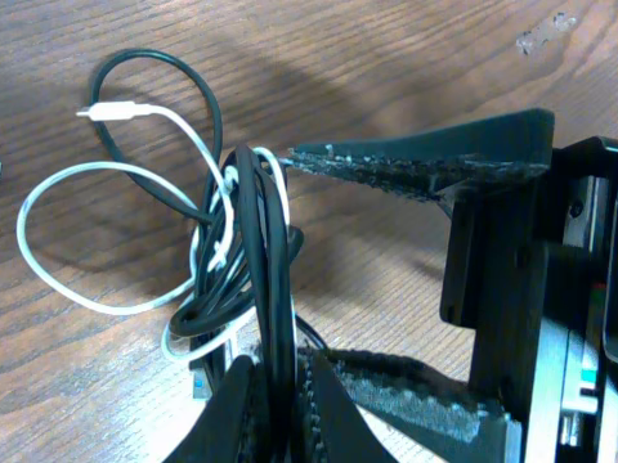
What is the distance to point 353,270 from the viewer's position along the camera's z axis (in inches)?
9.87

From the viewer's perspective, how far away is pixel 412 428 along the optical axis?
0.415ft

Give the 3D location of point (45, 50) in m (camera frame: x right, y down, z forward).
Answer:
(-0.136, -0.094, 0.206)

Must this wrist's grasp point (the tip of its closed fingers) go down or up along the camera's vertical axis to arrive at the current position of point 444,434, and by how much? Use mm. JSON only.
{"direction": "down", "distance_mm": 25}

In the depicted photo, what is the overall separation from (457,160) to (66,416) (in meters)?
0.195

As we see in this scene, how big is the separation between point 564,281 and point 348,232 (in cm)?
14.0

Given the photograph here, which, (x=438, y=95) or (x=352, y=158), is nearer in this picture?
(x=352, y=158)

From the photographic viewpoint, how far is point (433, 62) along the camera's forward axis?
0.305 meters

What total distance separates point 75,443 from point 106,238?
0.095m

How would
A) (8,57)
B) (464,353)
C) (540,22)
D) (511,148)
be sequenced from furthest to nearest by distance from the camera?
(540,22)
(464,353)
(8,57)
(511,148)

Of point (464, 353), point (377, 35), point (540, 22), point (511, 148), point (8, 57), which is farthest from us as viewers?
point (540, 22)

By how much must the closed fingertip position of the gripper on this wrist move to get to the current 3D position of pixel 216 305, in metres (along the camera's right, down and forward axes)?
(-0.026, -0.007, 0.052)

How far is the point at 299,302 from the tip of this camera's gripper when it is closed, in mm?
139

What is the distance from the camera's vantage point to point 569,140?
1.130 feet

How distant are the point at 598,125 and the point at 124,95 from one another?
36.8 cm

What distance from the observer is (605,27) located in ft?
1.280

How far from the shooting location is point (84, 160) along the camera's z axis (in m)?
0.204

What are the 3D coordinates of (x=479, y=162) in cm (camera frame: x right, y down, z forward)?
(5.0, -2.0, 12.7)

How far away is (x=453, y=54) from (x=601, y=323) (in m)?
0.248

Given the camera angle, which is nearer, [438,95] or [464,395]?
[464,395]

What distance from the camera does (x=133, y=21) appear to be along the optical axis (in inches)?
8.93

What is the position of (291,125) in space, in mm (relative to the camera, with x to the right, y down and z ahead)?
(-11, -64, 253)

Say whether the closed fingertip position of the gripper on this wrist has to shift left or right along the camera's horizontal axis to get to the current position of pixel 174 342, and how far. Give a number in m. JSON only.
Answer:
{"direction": "left", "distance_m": 0.060}

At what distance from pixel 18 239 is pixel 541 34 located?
1.330 ft

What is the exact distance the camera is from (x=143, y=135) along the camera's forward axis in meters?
0.218

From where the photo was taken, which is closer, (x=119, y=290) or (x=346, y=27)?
(x=119, y=290)

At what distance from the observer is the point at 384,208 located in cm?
26.7
